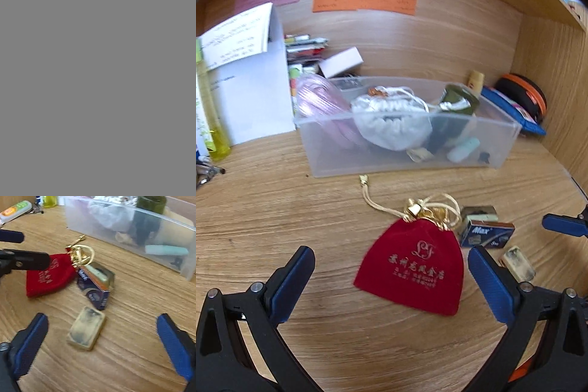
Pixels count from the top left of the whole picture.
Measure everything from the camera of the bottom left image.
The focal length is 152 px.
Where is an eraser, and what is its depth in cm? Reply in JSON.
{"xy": [86, 331], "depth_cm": 12.8}
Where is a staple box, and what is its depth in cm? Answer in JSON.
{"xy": [95, 289], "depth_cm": 15.3}
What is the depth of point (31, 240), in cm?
27.3
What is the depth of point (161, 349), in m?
0.123
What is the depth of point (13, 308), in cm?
15.4
